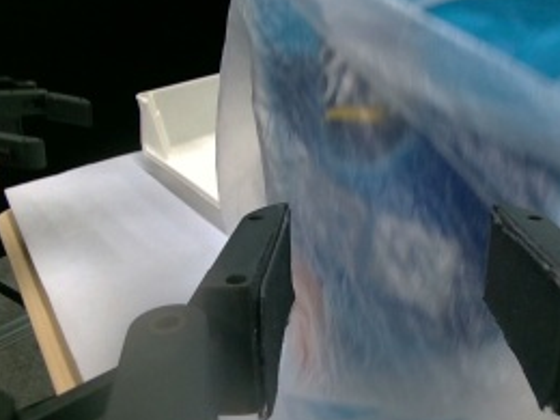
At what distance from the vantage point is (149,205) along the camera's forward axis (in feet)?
1.744

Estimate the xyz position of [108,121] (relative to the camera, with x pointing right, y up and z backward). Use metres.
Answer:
(-0.490, 0.258, -1.446)

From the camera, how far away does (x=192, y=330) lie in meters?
0.070

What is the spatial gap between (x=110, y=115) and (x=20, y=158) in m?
1.129

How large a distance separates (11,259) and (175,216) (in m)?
0.157

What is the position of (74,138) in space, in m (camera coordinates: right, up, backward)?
(-0.569, 0.200, -1.409)

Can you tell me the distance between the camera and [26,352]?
134.1 centimetres

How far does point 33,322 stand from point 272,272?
397 mm

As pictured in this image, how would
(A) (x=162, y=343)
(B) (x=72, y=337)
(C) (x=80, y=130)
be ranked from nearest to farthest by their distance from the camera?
(A) (x=162, y=343)
(B) (x=72, y=337)
(C) (x=80, y=130)

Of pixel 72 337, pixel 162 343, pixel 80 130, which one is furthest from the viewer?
pixel 80 130

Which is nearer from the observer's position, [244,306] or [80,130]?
[244,306]

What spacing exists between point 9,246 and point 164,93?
9.64 inches

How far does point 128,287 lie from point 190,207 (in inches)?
4.98

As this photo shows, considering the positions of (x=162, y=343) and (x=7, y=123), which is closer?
(x=162, y=343)

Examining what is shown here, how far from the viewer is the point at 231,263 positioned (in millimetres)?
85

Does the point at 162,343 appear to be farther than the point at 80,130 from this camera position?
No

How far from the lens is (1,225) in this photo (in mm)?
566

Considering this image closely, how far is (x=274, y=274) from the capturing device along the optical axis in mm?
88

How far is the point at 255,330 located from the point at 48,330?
0.378 metres

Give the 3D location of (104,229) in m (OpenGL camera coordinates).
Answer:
(-0.175, -0.020, -0.503)

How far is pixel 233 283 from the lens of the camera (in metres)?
0.080

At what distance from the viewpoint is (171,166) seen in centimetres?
55.4

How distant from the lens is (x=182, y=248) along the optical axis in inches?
18.05
